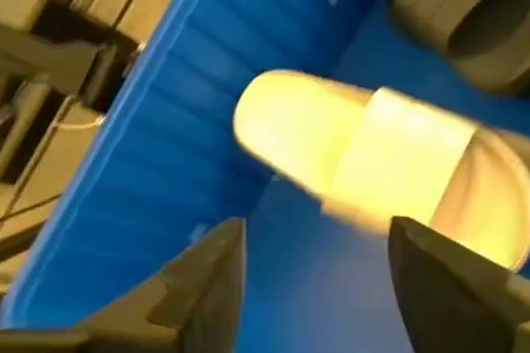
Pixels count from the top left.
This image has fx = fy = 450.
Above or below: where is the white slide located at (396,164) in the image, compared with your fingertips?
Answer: Above.
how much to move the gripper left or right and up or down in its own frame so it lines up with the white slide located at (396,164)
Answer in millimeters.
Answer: 63 millimetres right, 47 millimetres down.
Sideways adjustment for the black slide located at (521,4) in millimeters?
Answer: 150 millimetres right.
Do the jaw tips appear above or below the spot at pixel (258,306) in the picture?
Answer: Above.
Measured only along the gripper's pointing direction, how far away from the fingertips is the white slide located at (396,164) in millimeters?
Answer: 166 millimetres.
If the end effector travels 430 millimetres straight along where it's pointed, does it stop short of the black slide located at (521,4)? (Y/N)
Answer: N.
